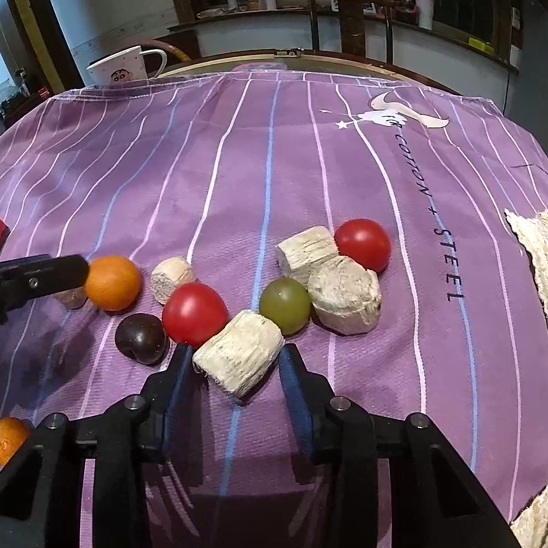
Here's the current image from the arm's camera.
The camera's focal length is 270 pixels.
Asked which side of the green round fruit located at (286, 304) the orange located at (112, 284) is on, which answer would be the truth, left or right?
Left
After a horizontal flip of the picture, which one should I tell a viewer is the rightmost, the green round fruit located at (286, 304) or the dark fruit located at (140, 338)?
The dark fruit
